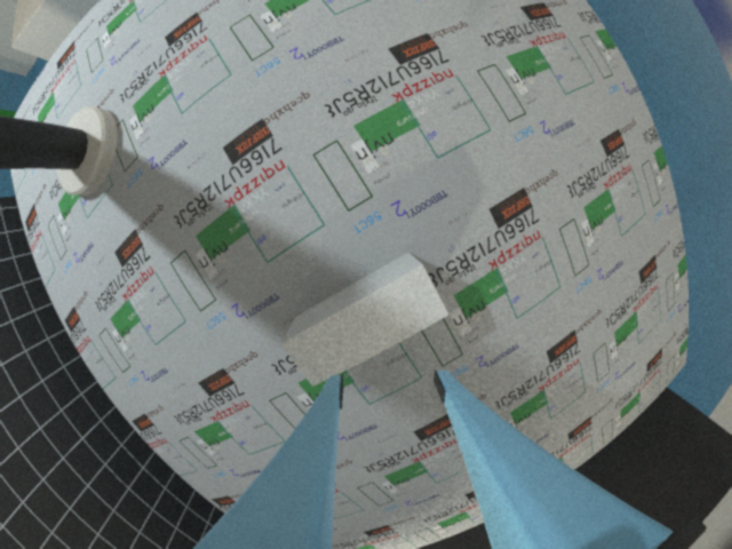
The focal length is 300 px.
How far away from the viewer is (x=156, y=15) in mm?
160

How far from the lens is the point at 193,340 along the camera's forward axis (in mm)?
231

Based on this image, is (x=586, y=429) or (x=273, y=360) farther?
(x=586, y=429)

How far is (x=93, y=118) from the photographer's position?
16.3 cm

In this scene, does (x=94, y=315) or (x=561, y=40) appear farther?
(x=94, y=315)

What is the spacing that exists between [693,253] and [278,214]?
2.624 meters

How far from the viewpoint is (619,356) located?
0.252 m

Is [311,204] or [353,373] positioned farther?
[353,373]

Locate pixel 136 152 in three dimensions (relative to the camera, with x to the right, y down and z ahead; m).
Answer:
(-0.205, -0.109, 0.193)

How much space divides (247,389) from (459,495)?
0.287 meters

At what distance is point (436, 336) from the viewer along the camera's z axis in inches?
9.26

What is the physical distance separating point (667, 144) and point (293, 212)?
224.0 cm

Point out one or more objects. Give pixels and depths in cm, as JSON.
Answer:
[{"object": "block", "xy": [364, 319], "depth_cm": 17.8}]

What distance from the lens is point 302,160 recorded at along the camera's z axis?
20.3 centimetres

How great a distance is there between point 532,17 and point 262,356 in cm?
40.4

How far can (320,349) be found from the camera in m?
0.181

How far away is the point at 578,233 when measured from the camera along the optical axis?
8.65 inches

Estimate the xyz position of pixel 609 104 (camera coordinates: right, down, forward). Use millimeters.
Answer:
(246, -172, 192)
